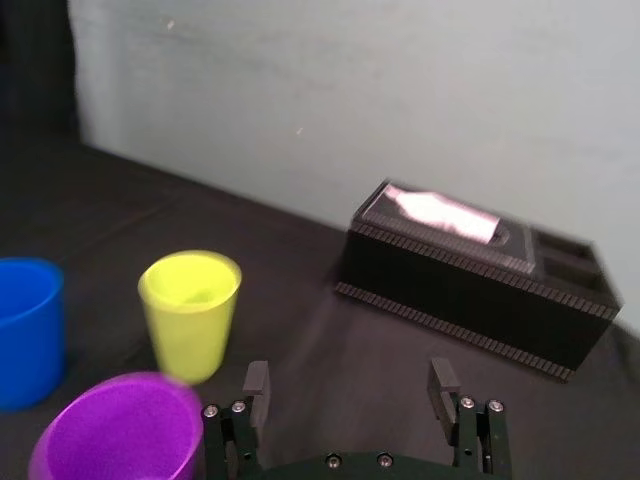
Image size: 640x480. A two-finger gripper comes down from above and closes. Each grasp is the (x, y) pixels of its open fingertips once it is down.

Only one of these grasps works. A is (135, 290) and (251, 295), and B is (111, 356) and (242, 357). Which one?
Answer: A

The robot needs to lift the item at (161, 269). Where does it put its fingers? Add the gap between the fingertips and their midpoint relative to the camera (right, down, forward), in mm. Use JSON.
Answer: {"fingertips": [[128, 314], [249, 310]], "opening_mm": 84, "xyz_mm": [-96, 48, 285]}

